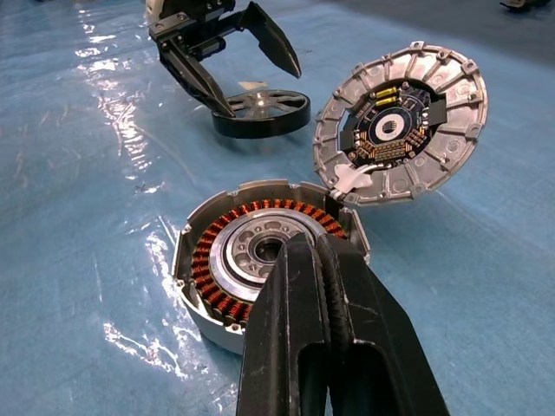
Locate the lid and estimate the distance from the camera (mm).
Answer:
(399,130), 179 mm

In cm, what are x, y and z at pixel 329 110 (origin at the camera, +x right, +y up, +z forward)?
(3.6, 6.1, 20.8)

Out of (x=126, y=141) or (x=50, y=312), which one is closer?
(x=50, y=312)

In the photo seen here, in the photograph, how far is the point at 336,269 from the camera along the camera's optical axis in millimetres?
76

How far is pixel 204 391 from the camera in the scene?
0.497ft

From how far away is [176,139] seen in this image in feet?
1.009

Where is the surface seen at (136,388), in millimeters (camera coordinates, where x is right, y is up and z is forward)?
(-61, -81, 155)

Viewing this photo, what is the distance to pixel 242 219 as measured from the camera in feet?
0.603

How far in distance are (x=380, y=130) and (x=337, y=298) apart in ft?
0.461

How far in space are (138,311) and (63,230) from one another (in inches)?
3.75

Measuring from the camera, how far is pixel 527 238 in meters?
0.199

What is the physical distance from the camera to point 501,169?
0.245m

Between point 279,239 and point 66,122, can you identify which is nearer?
point 279,239

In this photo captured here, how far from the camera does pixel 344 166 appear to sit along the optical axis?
0.186 meters

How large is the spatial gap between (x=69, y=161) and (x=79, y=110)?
0.107 metres

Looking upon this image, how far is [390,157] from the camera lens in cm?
17.6

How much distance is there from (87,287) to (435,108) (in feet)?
0.697

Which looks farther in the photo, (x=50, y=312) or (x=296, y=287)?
(x=50, y=312)
